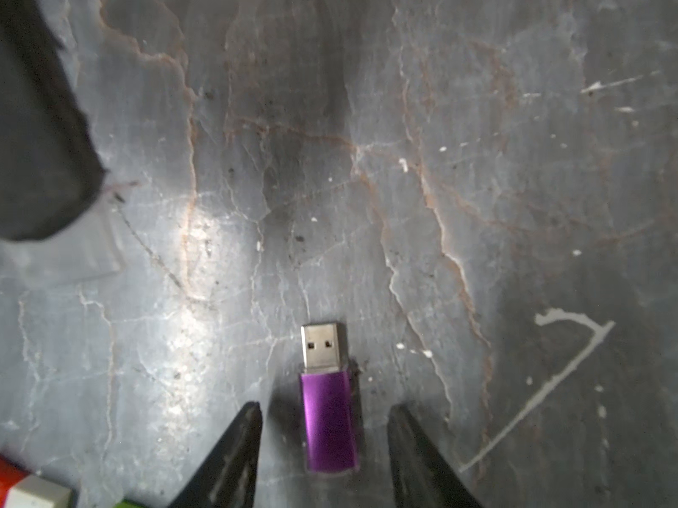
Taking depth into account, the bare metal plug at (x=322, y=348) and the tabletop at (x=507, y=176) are 0.085 metres apart.
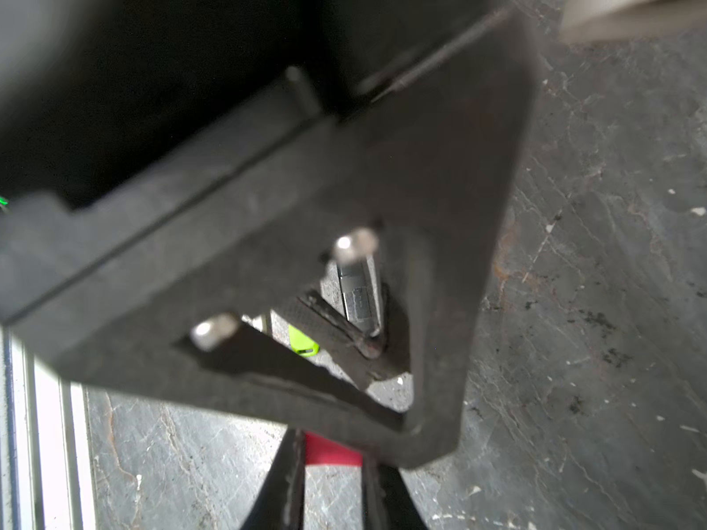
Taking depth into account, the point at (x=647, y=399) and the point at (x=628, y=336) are 0.032 metres apart.
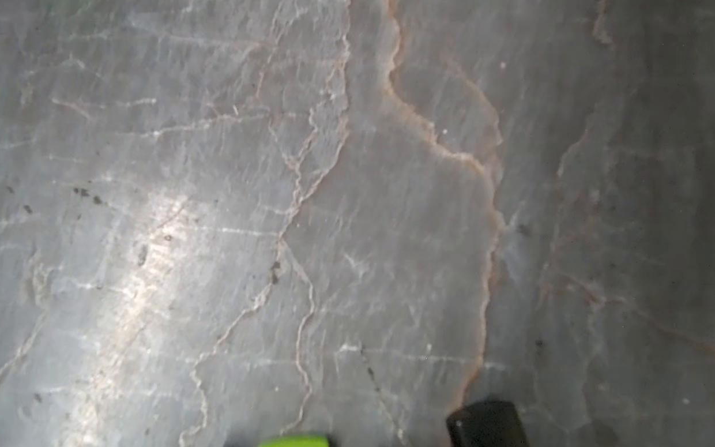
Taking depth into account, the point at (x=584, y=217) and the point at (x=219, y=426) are 0.109 metres apart.
